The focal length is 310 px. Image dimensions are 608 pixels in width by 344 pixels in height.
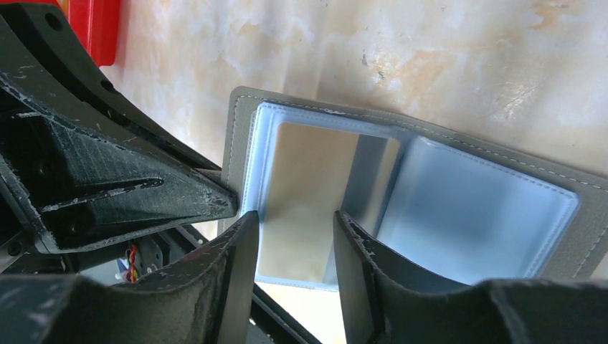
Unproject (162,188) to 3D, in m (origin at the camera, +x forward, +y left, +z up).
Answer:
(0.141, 0.065, -0.006)

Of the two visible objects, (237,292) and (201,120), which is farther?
(201,120)

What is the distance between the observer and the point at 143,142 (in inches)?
5.34

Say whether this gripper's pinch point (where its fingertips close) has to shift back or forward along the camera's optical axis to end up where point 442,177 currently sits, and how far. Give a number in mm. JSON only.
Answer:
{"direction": "back", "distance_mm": 19}

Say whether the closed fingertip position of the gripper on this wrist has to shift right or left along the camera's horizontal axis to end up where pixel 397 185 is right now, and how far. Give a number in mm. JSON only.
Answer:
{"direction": "right", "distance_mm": 47}

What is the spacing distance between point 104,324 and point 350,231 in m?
0.087

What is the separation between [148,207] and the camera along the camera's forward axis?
0.476 ft

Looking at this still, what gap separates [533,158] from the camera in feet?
0.371

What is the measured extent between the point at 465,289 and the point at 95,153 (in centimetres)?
14.5

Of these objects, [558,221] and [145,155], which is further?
[145,155]

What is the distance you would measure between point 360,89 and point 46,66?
0.454 feet

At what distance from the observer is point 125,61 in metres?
0.320

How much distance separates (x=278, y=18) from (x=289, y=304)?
0.620ft

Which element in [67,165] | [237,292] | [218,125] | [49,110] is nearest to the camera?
[237,292]

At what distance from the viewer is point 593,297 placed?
0.032 meters

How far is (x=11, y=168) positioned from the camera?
0.118m

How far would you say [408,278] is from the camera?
0.072 metres

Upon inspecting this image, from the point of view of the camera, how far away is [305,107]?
12.7 centimetres

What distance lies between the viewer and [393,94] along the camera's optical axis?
0.143 m

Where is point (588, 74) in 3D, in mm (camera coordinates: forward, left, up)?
(100, -92, 32)

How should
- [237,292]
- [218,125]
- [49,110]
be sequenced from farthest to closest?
[218,125] > [49,110] > [237,292]

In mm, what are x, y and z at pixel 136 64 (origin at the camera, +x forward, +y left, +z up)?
(305, 166, 109)

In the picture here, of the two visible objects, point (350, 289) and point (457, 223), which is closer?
point (350, 289)

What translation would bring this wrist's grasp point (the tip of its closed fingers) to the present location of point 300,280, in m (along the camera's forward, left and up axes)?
(0.011, -0.002, -0.034)

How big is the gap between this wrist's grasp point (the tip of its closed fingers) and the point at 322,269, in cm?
3.2

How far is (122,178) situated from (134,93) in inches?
8.77

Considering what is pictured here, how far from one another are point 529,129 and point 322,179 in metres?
0.081
